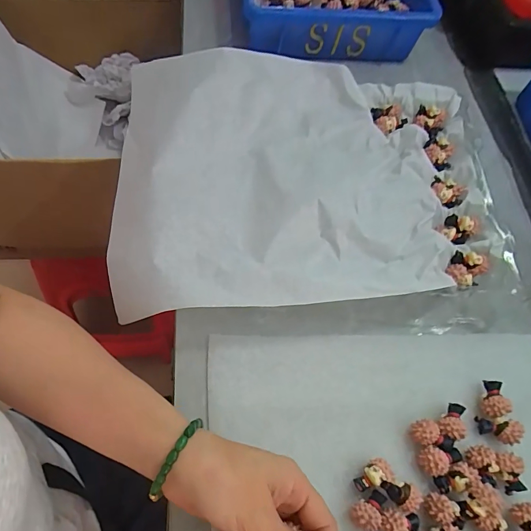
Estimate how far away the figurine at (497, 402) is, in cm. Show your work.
Edges: (495, 381), (495, 421)
True size ≈ 3.4 cm
Apparent size = 421 - 381 = 40 px
Focal length ≈ 380 px
Distance from the camera = focal length * true size / apparent size = 380 * 3.4 / 40 = 32.3 cm
